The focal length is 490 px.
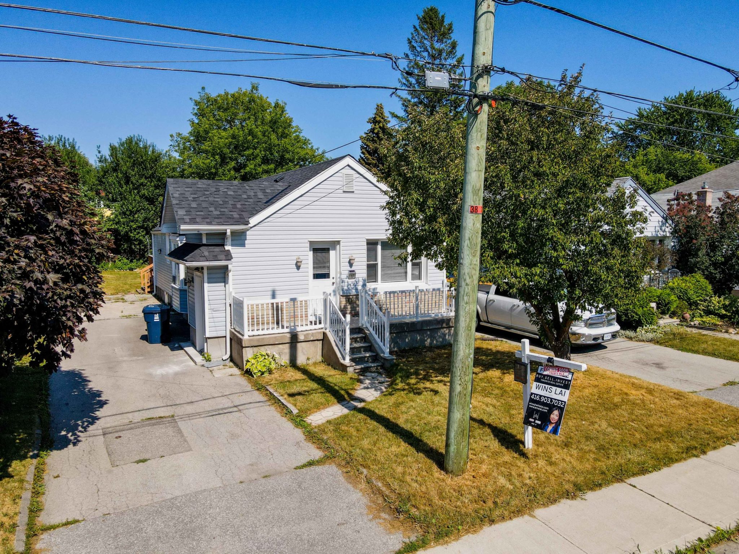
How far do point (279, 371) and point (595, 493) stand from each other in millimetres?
7017

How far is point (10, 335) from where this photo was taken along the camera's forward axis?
6.48 m

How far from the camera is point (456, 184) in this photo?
8508mm

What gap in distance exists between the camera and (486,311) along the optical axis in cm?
1502

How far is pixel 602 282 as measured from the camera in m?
8.09

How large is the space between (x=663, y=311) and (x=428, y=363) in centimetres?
1058

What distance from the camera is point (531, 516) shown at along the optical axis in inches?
222

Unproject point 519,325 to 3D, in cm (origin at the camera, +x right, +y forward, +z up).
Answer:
(429, 1404, -139)

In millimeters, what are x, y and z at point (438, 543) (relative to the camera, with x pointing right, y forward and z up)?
(726, 5148, -2799)

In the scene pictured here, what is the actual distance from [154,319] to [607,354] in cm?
1245

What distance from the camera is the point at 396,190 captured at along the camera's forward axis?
9.99m

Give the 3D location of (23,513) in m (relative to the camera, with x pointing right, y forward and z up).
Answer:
(-3.93, 5.58, -2.70)

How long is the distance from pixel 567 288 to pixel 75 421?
8763 millimetres

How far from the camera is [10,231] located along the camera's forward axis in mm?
5715

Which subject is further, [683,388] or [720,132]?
[720,132]

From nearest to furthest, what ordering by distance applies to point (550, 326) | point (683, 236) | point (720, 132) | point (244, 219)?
point (550, 326) < point (244, 219) < point (683, 236) < point (720, 132)

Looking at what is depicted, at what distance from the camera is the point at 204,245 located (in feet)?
39.8

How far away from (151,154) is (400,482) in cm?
3458

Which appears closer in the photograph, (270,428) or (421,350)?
(270,428)

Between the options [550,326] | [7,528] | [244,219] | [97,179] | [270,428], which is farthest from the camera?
[97,179]

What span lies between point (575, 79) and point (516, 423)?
595cm

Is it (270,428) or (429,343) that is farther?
(429,343)

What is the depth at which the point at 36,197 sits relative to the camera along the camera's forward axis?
5.92 meters
